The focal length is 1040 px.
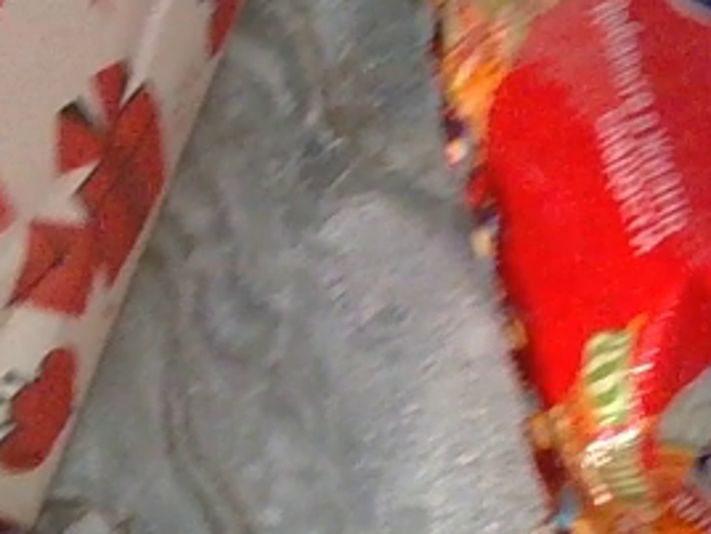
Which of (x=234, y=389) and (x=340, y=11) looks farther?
(x=340, y=11)

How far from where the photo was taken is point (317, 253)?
32.6 cm

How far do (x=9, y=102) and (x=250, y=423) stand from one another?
0.350 ft

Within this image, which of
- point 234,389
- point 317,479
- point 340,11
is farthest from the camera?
point 340,11

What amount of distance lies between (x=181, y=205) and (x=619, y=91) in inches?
6.97

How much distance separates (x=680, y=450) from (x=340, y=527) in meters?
0.12

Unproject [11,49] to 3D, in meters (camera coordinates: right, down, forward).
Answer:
(-0.080, -0.052, 0.271)

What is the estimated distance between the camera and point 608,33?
0.759 ft

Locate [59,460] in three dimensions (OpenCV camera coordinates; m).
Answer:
(-0.087, 0.059, 0.328)

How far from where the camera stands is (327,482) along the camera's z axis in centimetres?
29.3

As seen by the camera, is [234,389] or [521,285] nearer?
[521,285]

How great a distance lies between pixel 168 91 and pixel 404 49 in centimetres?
7.6

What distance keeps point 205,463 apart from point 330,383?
0.04m

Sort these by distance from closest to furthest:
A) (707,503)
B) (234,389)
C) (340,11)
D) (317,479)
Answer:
(707,503), (317,479), (234,389), (340,11)

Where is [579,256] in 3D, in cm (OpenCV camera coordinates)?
(4.7, -0.2, 21.4)

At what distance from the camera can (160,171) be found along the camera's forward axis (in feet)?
1.11

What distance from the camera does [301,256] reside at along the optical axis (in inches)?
12.90

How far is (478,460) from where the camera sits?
278 millimetres

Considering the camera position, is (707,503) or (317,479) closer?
(707,503)

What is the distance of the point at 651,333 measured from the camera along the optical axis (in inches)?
7.36

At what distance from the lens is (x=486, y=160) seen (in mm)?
267

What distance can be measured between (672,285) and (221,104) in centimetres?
21.8

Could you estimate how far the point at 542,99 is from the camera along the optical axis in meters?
0.24
